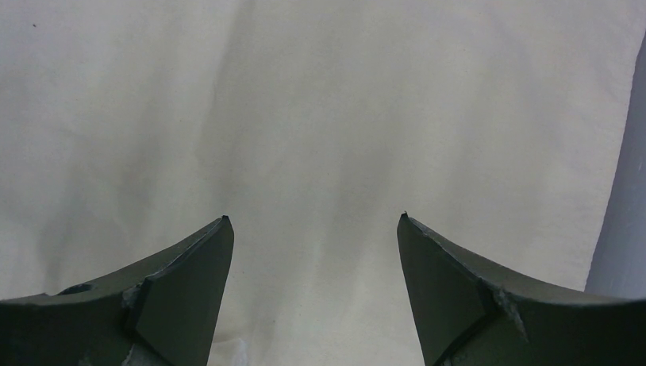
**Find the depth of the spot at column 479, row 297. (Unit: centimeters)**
7.5 centimeters

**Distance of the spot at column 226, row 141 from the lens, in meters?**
0.250 meters

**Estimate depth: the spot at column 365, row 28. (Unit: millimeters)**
258 millimeters

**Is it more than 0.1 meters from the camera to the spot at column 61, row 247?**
yes

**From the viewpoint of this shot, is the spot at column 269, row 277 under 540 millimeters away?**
yes

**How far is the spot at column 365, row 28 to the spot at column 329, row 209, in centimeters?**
13.9 centimeters

